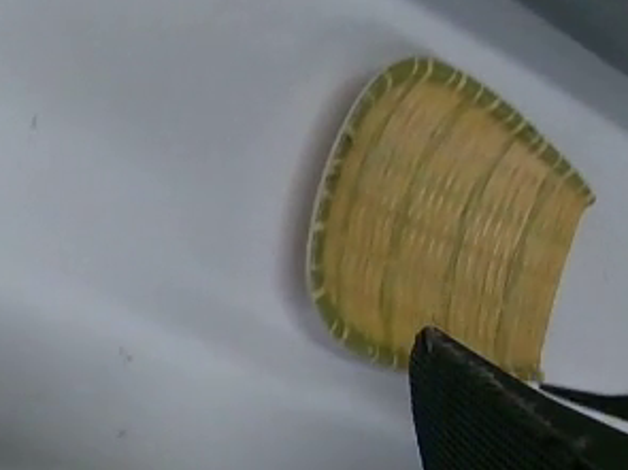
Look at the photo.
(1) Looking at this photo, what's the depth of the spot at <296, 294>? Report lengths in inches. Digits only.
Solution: 18.3
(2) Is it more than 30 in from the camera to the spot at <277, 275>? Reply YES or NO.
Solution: NO.
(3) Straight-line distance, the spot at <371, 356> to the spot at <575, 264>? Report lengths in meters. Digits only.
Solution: 0.218
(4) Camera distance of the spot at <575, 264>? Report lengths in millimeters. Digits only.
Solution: 607
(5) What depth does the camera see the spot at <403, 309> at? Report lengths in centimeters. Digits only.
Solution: 49.4
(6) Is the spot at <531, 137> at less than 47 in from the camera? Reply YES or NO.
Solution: YES.
